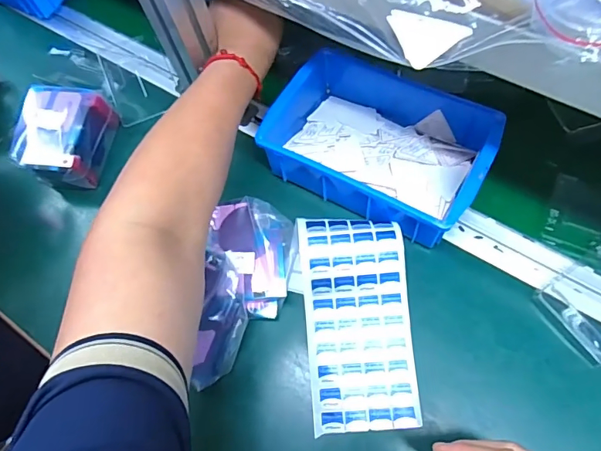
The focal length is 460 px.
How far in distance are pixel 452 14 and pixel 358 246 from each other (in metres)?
0.202

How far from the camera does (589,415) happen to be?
374 millimetres

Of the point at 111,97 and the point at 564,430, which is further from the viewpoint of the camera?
the point at 111,97

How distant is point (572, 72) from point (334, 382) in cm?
28.8

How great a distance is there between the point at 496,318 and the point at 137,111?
0.435m

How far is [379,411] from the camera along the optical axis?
0.386 meters

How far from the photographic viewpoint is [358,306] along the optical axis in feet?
1.330

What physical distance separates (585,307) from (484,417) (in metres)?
0.137

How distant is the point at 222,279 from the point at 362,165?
0.175 m

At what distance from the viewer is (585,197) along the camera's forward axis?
44.3cm

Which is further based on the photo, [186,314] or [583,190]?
[583,190]

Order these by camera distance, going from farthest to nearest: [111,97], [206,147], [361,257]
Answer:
[111,97] → [361,257] → [206,147]

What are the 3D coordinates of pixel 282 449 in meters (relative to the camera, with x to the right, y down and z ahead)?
(-0.015, 0.189, 0.387)

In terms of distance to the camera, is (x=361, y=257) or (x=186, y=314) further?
(x=361, y=257)

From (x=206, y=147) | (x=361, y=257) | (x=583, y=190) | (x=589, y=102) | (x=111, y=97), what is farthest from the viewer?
(x=111, y=97)

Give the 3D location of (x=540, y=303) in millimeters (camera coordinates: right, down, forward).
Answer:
(209, 68, 400)

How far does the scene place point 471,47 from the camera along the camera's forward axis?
0.241 m

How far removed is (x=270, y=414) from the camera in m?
0.402

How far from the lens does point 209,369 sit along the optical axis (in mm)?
391

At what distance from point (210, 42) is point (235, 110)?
98mm

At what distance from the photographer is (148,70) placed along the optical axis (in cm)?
55.9

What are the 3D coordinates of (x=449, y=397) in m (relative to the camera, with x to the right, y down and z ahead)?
(0.125, 0.144, 0.386)

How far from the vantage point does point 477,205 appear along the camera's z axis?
46.0 centimetres
